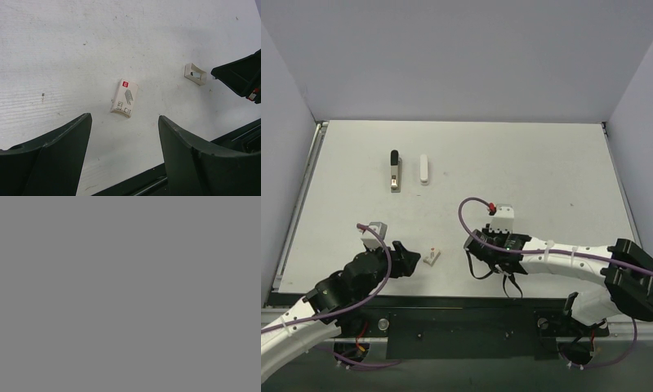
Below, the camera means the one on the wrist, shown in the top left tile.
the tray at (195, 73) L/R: right
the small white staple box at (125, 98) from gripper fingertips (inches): 3.7
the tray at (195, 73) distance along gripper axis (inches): 7.3
